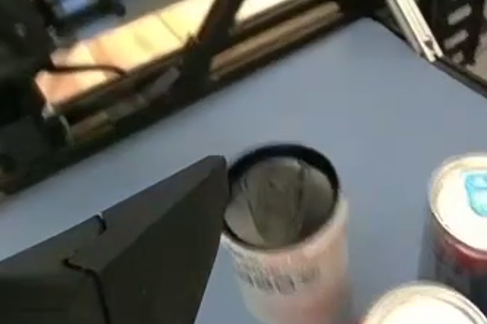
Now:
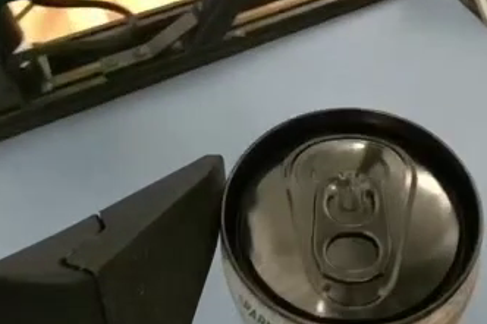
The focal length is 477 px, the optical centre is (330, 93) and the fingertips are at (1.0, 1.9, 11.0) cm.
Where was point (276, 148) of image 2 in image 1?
[239, 170]
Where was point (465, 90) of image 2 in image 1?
[395, 104]
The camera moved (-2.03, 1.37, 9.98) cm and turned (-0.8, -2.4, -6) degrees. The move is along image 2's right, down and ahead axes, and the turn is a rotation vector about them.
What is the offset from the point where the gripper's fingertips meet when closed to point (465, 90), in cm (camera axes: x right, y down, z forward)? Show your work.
Same point in image 1: (395, 104)
Lens distortion: small
Corrected for the turn = (395, 104) rotated by (0.8, 2.4, 6) degrees = (414, 105)
Parallax in x = 414 - 465 = -51 px
Pixels from centre = 414 - 330 = 84 px
Depth = (focal length · move right - pixels from centre · move ahead) / parallax = (477 · (-2.03) - 84 · 9.98) / (-51) = (-968.31 - 838.32) / (-51) = -1806.63 / (-51) = 35.4 cm
Right of the camera = (x - centre x) · depth / focal length = (465 - 330) · 35.4 / 477 = 10.0 cm
Down from the camera = (y - centre y) · depth / focal length = (90 - 93) · 35.4 / 477 = -0.2 cm
Offset = (right, down, depth) - fingertips = (10.0, -0.2, 35.4) - (1.0, 1.9, 11.0) = (9.0, -2.1, 24.4) cm
Between the fingers? no
